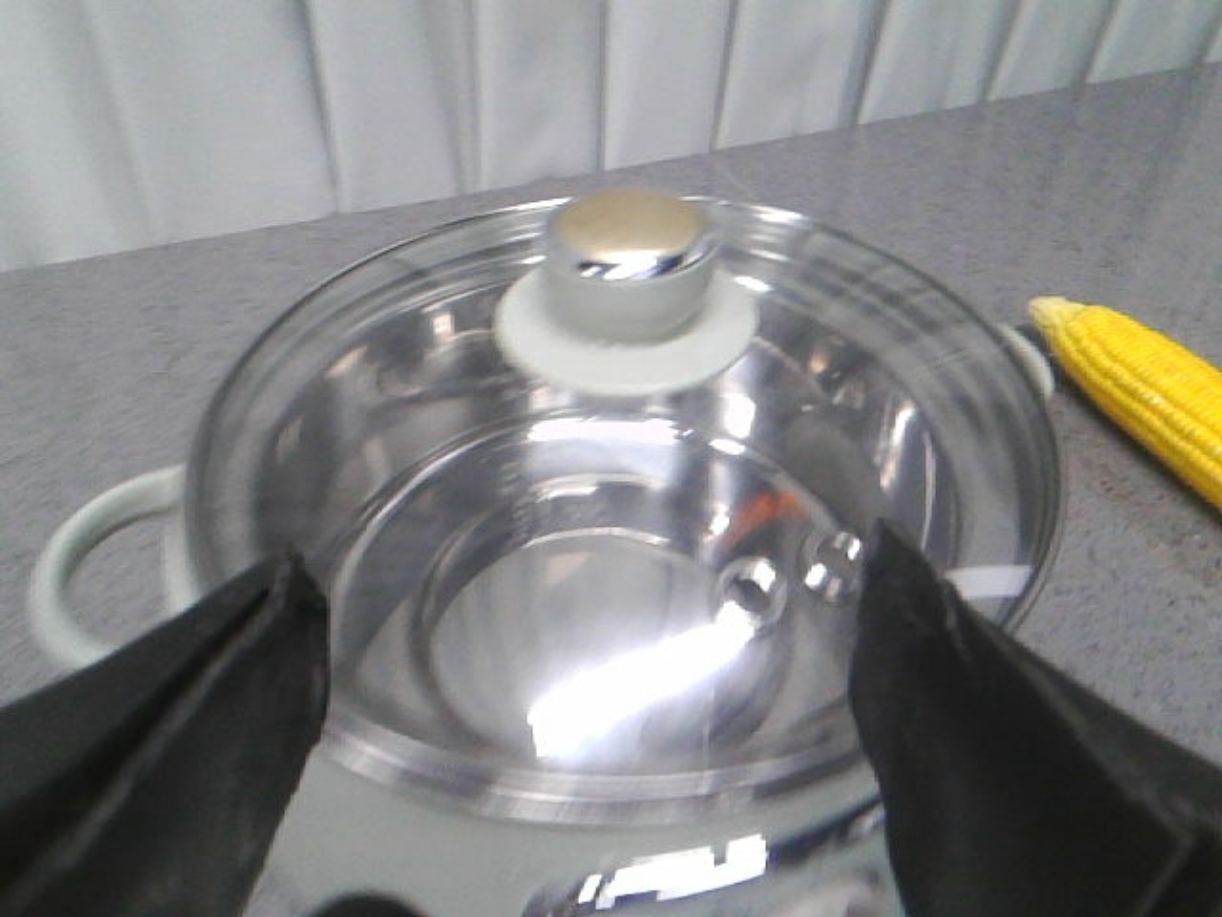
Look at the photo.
**From the pot side handle at column 149, row 495, in which camera directions and by how much does the round knob at column 631, row 249 lie? Left/right, up/down, forward/back please.
A) left: 0.133 metres, down: 0.062 metres, back: 0.037 metres B) left: 0.133 metres, up: 0.062 metres, back: 0.037 metres C) right: 0.133 metres, up: 0.062 metres, back: 0.037 metres D) right: 0.133 metres, down: 0.062 metres, back: 0.037 metres**
C

**Is the width of the round knob larger than 0.03 metres?
A) Yes B) No**
A

**Using the wrist camera's axes, express the position of the yellow corn at column 1148, row 381 relative to the round knob at column 631, row 249 as left/right, up/down and forward/back distances.
A) right: 0.250 metres, up: 0.024 metres, forward: 0.223 metres B) left: 0.250 metres, up: 0.024 metres, forward: 0.223 metres C) right: 0.250 metres, down: 0.024 metres, forward: 0.223 metres D) left: 0.250 metres, down: 0.024 metres, forward: 0.223 metres**
C

